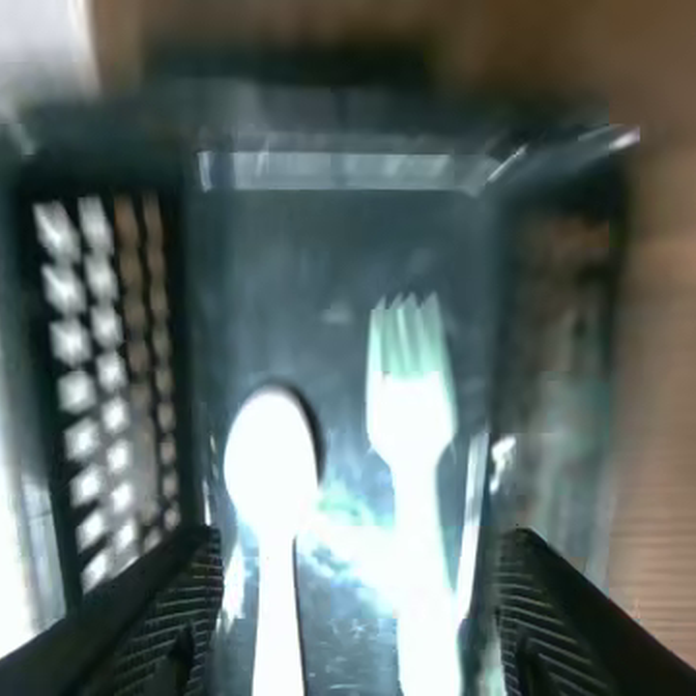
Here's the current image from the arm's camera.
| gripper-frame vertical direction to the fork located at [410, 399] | down |
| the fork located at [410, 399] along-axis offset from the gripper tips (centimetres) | 12.3 |
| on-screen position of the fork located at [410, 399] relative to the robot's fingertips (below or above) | above |
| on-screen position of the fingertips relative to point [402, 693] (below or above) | above |
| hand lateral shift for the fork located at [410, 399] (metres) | 0.019 right |
